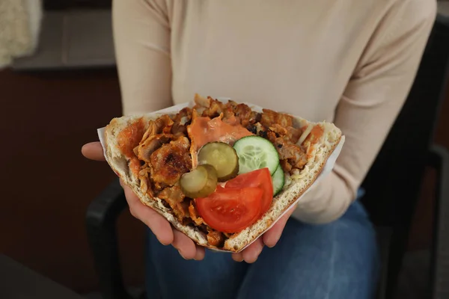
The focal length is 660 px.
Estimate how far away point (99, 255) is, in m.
0.790
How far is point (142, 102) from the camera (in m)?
0.794
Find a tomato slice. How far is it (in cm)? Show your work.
Position in the image: (230, 208)
Opposite edges: (200, 214), (261, 202)
Apparent size = √((261 - 200)² + (214 - 202)²) = 62 px
True size ≈ 5.8 cm
Depth = focal length · true size / apparent size = 660 · 5.8 / 62 = 61.7 cm
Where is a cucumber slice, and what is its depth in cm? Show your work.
Position in the image: (256, 154)
Opposite edges: (233, 147), (278, 161)
Apparent size = √((278 - 233)² + (161 - 147)²) = 47 px
True size ≈ 4.6 cm
Depth = focal length · true size / apparent size = 660 · 4.6 / 47 = 64.6 cm
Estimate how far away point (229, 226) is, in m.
0.616
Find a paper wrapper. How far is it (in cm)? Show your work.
Position in the image: (257, 109)
Opposite edges: (97, 129), (326, 174)
Apparent size = √((326 - 97)² + (174 - 129)²) = 233 px
True size ≈ 23.2 cm
Depth = focal length · true size / apparent size = 660 · 23.2 / 233 = 65.7 cm
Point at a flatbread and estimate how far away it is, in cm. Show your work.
Position in the image: (277, 202)
Opposite edges: (111, 167), (313, 182)
Apparent size = √((313 - 111)² + (182 - 167)²) = 203 px
True size ≈ 19.7 cm
Depth = focal length · true size / apparent size = 660 · 19.7 / 203 = 64.0 cm
